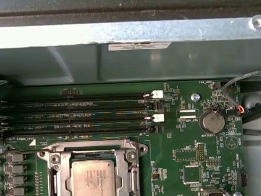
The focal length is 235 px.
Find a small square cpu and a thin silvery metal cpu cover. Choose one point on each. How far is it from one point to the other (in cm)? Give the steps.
Small square cpu: pixel (94, 183), depth ≈ 21.1 cm
Thin silvery metal cpu cover: pixel (54, 185), depth ≈ 21.5 cm
Difference across the image ≈ 3.7 cm
Depth difference = 21.5 − 21.1 = 0.4 cm
Distance = √(difference across the image² + depth difference²) = √(3.7² + 0.4²) = 3.7 cm
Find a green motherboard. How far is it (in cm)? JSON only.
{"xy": [189, 165], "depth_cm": 22.0}
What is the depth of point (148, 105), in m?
0.216
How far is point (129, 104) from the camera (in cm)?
21.9
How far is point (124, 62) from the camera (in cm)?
14.6
